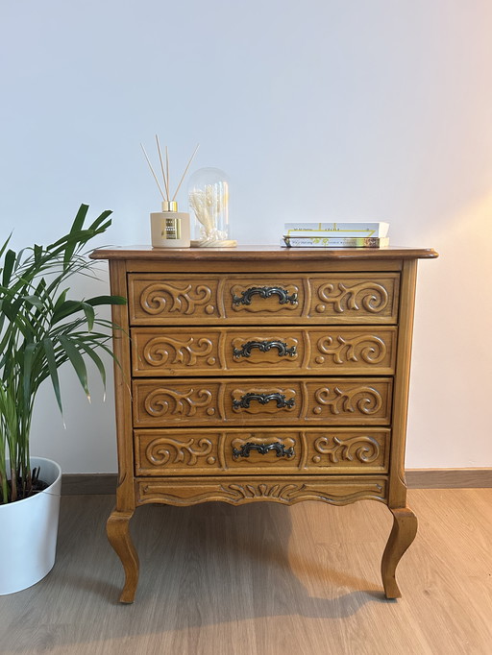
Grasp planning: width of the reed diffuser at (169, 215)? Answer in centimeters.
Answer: ~6.9 cm
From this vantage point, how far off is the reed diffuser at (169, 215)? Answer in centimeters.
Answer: ~145.6 cm
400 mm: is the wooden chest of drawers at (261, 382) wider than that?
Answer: yes
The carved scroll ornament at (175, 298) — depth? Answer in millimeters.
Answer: ~1356 mm
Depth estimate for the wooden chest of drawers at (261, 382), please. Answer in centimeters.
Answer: ~139.2 cm
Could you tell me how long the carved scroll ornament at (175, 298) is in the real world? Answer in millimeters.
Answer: ~126 mm
